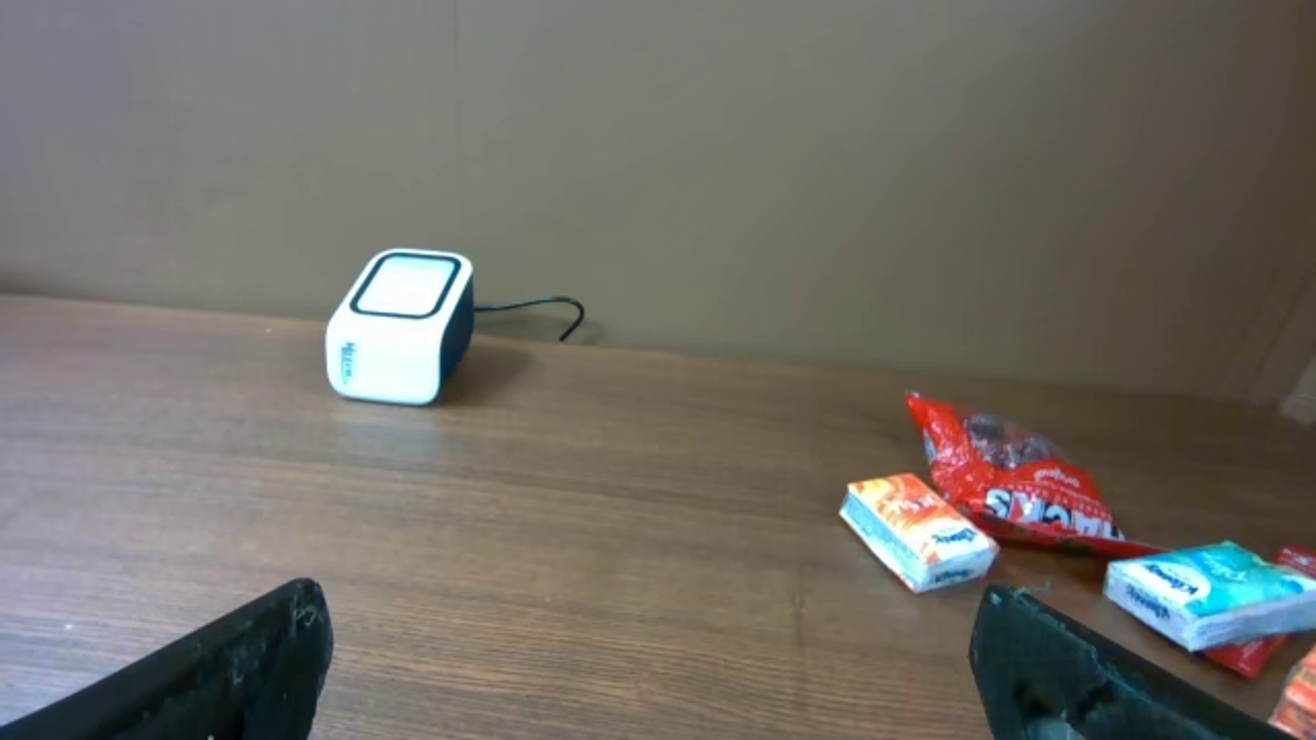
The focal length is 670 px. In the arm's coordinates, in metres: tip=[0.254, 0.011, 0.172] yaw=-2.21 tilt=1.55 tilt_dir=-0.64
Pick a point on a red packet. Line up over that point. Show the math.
Red packet: at (1245, 656)
Going straight down, the gripper lands: below the picture
Offset right in the picture ≈ 0.309 m
Offset up in the picture ≈ 0.167 m
Picture right, in the arm's axes = (cos(yaw), sin(yaw)) = (cos(-2.21), sin(-2.21)) = (-0.597, -0.803)
Picture up, in the arm's axes = (-sin(yaw), cos(yaw)) = (0.803, -0.597)
Move = offset right × picture right + offset up × picture up = 0.309 × (-0.597, -0.803) + 0.167 × (0.803, -0.597) = (-0.050, -0.348) m
Goal = tip + move = (0.254, 0.011) + (-0.050, -0.348) = (0.204, -0.337) m
Length of the move = √((-0.050)² + (-0.348)²) = 0.352 m
Lined up already (within 0.02 m)? 0.352 ≥ 0.02, so no
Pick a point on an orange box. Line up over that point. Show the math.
Orange box: at (911, 527)
Going straight down, the gripper lands: below the picture
Offset right in the picture ≈ 0.154 m
Offset up in the picture ≈ 0.224 m
Picture right, in the arm's axes = (cos(yaw), sin(yaw)) = (cos(-2.21), sin(-2.21)) = (-0.597, -0.803)
Picture up, in the arm's axes = (-sin(yaw), cos(yaw)) = (0.803, -0.597)
Move = offset right × picture right + offset up × picture up = 0.154 × (-0.597, -0.803) + 0.224 × (0.803, -0.597) = (0.088, -0.257) m
Goal = tip + move = (0.254, 0.011) + (0.088, -0.257) = (0.342, -0.246) m
Length of the move = √(0.088² + (-0.257)²) = 0.272 m
Lined up already (within 0.02 m)? 0.272 ≥ 0.02, so no
